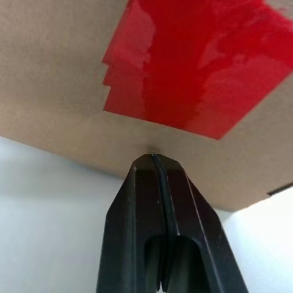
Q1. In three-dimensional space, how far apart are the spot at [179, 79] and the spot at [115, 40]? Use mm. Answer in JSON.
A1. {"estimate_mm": 21}

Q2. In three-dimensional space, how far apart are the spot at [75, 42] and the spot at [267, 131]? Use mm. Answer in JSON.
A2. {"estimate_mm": 65}

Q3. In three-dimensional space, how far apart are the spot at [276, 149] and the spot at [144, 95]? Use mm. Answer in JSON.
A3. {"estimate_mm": 51}

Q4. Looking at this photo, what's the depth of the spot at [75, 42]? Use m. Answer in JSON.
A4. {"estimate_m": 0.063}

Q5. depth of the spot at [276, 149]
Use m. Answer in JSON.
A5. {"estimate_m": 0.086}

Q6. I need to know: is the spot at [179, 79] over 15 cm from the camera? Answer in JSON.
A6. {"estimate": false}

